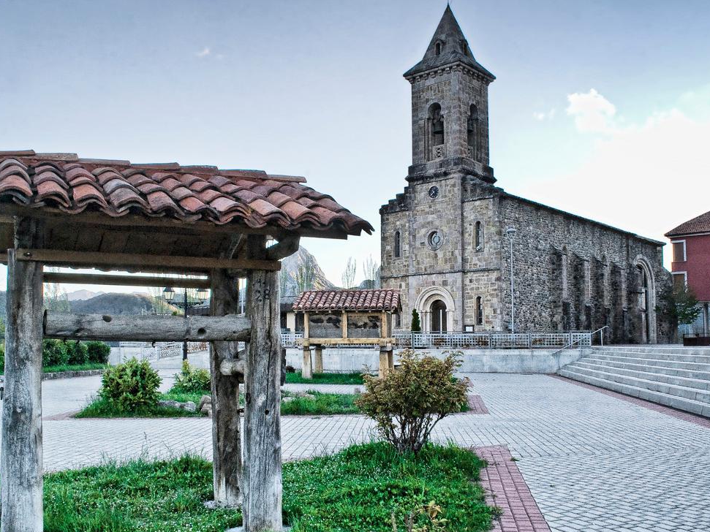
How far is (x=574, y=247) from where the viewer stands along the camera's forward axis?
41202mm

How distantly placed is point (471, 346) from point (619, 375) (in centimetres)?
1130

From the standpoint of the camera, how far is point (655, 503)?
20.9ft

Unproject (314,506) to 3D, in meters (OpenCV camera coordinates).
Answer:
(-0.37, 2.14, 5.71)

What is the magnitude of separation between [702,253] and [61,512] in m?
54.8

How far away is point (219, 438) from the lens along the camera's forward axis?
237 inches

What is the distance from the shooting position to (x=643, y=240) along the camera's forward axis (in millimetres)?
50410

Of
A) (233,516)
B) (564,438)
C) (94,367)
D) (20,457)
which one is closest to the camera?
(20,457)

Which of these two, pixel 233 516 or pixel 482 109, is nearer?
pixel 233 516

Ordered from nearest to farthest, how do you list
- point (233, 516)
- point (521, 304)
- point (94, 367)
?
point (233, 516), point (94, 367), point (521, 304)

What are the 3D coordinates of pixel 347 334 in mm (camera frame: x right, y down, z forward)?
(-259, 2374, 22322)

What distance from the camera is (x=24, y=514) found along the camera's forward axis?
4.39m

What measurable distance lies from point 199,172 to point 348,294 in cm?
1731

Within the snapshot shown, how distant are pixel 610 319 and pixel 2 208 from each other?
43.8m

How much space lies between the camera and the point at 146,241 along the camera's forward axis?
594 centimetres

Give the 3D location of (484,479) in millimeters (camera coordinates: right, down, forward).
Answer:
(1450, 2401, 7267)

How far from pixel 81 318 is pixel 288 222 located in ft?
5.53

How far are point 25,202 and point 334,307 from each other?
18.5 metres

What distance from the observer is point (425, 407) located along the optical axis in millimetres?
7773

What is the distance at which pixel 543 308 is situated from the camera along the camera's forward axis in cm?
3676

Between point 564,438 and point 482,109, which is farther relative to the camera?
point 482,109

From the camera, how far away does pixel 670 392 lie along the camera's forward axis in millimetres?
15713
